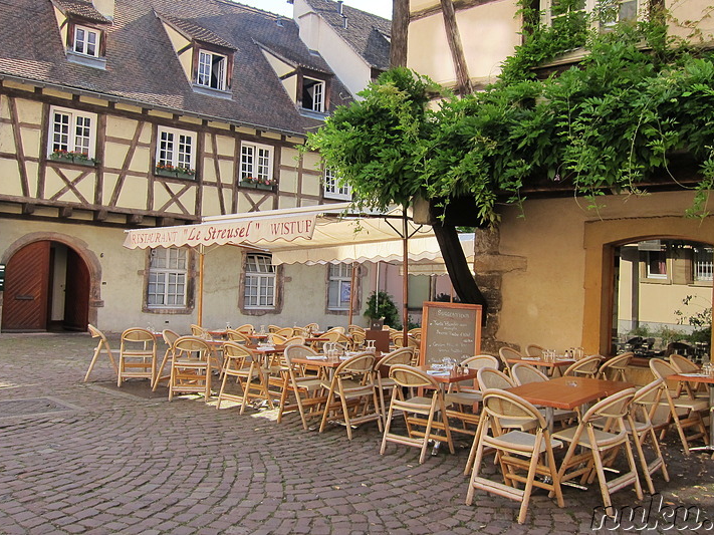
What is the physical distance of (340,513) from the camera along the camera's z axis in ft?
13.0

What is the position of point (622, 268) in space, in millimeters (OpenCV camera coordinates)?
(2723, 10, 6872)

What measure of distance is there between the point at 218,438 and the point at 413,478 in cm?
189

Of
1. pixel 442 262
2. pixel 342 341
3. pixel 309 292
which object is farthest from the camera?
pixel 309 292

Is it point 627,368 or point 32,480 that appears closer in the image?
point 32,480

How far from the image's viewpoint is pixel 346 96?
20.6 metres

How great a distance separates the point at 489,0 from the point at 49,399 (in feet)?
20.4

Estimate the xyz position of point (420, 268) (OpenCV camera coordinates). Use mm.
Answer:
(1166, 19, 12385)

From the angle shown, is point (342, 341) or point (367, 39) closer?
point (342, 341)

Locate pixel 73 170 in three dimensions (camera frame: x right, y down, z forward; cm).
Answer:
(-598, -206, 1438)

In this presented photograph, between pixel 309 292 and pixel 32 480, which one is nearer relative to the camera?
pixel 32 480

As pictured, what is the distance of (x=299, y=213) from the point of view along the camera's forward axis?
25.2 ft

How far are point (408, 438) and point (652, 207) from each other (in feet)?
10.5

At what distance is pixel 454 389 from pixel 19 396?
482cm

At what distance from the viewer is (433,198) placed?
6264 mm

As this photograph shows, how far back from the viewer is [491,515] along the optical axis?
395 cm

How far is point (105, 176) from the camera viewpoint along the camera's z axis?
14786 millimetres

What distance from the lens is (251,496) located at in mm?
4225

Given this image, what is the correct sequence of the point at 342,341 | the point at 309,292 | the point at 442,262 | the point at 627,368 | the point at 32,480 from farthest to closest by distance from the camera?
the point at 309,292
the point at 442,262
the point at 342,341
the point at 627,368
the point at 32,480

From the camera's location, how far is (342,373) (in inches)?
252

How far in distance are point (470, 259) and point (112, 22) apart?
41.5 feet

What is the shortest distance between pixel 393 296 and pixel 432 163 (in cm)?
1550

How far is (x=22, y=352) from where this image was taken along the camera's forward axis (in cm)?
1167
